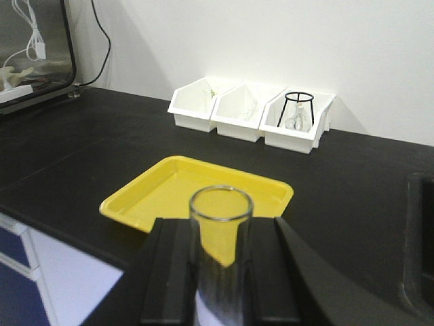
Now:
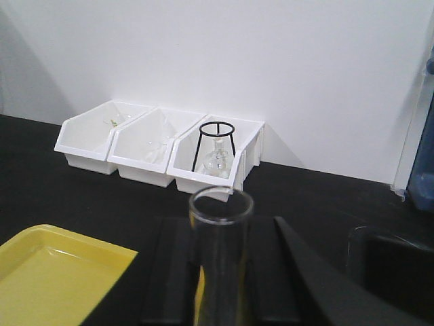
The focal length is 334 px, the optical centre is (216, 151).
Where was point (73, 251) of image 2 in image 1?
[201, 174]
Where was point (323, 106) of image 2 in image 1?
[389, 81]
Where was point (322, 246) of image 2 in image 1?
[386, 182]
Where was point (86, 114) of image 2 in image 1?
[189, 86]
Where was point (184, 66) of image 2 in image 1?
[271, 48]
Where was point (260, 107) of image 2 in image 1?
[333, 82]
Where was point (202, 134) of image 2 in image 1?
[287, 99]
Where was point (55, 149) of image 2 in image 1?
[169, 110]
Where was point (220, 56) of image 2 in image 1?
[302, 40]
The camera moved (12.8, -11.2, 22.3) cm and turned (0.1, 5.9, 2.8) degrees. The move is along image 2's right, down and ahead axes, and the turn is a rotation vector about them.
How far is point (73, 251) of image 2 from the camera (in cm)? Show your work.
In image 1: (201, 174)
Lens distortion: small
Corrected for the turn = (201, 174) rotated by (-0.1, -5.9, -2.8) degrees = (167, 176)
Disparity in x = 167 − 73 = 94 px
Pixels from centre = 167 − 216 = -49 px
Depth = (focal length × move right − pixels from centre × move ahead) / disparity = (334 × 12.8 − (-49) × 22.3) / 94 = (4275.2 − (-1092.7)) / 94 = 5367.9 / 94 = 57.1 cm
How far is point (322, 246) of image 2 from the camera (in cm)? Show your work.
In image 1: (386, 182)
Lens distortion: small
Corrected for the turn = (386, 182) rotated by (-0.1, -5.9, -2.8) degrees = (346, 174)
Disparity in y = 174 − 246 = -72 px
Pixels from centre = 174 − 151 = 23 px
Depth = (focal length × move down − pixels from centre × move ahead) / disparity = (334 × (-11.2) − 23 × 22.3) / (-72) = (-3740.8 − 512.9) / (-72) = -4253.7 / (-72) = 59.1 cm
